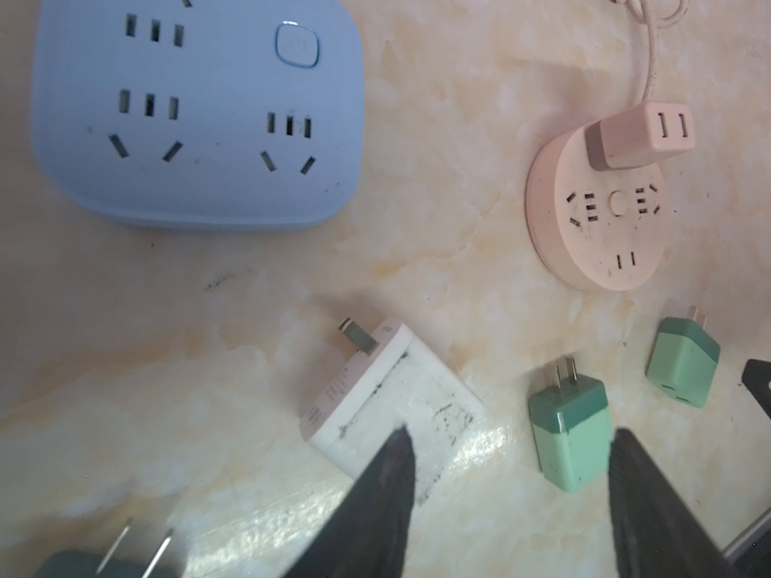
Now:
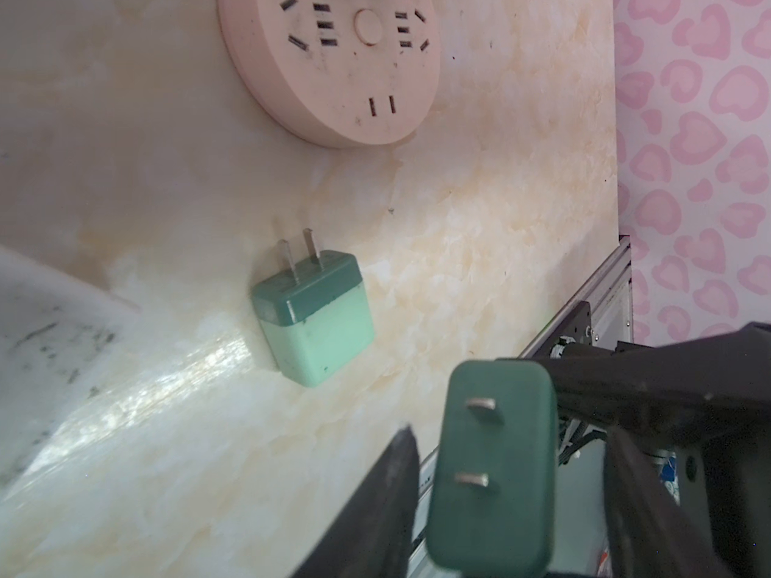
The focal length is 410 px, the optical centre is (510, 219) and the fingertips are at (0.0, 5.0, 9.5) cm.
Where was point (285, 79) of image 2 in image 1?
[567, 249]
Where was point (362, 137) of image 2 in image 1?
[612, 286]
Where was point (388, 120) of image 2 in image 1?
[630, 271]
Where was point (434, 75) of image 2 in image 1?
[664, 231]
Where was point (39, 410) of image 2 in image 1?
[438, 459]
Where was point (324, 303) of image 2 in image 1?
[582, 419]
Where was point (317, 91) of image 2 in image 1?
[584, 254]
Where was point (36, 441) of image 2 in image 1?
[435, 480]
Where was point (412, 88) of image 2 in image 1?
[648, 244]
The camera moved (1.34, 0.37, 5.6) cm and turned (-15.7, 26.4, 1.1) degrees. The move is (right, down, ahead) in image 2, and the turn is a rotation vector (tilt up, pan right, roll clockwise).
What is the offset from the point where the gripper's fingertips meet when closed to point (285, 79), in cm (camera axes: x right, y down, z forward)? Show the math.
In image 1: (567, 249)
Lens distortion: small
Corrected for the turn = (567, 249) rotated by (15.7, -26.4, -1.1) degrees = (370, 133)
Disparity in x = 370 − 285 = 85 px
Pixels from centre = 370 − 510 = -140 px
Depth = (focal length × move right − pixels from centre × move ahead) ÷ disparity = (410 × 1.34 − (-140) × 5.6) ÷ 85 = (549.4 − (-784)) ÷ 85 = 1333.4 ÷ 85 = 15.7 cm
Right of the camera ≈ -8.7 cm
Down from the camera ≈ -5.0 cm
Offset = (right, down, depth) − fingertips = (-8.7, -5.0, 15.7) − (0.0, 5.0, 9.5) = (-8.7, -10.0, 6.2) cm
If I closed now, would that point be between the fingertips? no
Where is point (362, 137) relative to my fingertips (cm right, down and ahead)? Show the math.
In image 1: (612, 286)
Lens distortion: small
Corrected for the turn = (612, 286) rotated by (15.7, -26.4, -1.1) degrees = (419, 171)
Disparity in x = 419 − 362 = 57 px
Pixels from centre = 419 − 510 = -91 px
Depth = (focal length × move right − pixels from centre × move ahead) ÷ disparity = (410 × 1.34 − (-91) × 5.6) ÷ 57 = (549.4 − (-509.6)) ÷ 57 = 1059 ÷ 57 = 18.6 cm
Right of the camera ≈ -6.7 cm
Down from the camera ≈ -3.5 cm
Offset = (right, down, depth) − fingertips = (-6.7, -3.5, 18.6) − (0.0, 5.0, 9.5) = (-6.7, -8.5, 9.1) cm
If I closed now, would that point be between the fingertips? no
